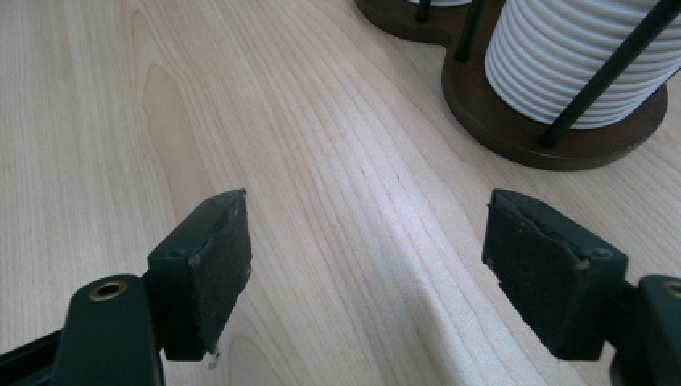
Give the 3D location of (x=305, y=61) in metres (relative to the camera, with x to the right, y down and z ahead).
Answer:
(-0.021, -0.079, 0.210)

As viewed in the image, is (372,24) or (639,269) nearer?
(639,269)

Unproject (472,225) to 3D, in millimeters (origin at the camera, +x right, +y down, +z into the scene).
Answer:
(59, 15, 158)

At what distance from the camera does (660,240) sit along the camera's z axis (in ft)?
0.495

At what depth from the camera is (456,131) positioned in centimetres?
18.2

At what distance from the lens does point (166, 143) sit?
0.615ft

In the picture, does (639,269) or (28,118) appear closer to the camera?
(639,269)

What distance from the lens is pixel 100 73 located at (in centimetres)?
21.5

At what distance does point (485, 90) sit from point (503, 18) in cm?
3.3

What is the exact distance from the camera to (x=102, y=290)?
0.199 feet

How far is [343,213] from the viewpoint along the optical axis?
0.538 feet

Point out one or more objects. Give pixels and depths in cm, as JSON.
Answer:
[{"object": "holder", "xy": [514, 127], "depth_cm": 16.8}]

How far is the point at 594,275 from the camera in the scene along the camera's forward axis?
63mm

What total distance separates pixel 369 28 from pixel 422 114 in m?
0.075

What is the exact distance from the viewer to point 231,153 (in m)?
0.182

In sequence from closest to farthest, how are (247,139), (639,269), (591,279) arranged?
(591,279)
(639,269)
(247,139)

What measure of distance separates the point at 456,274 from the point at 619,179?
94mm

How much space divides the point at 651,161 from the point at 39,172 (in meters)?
0.310
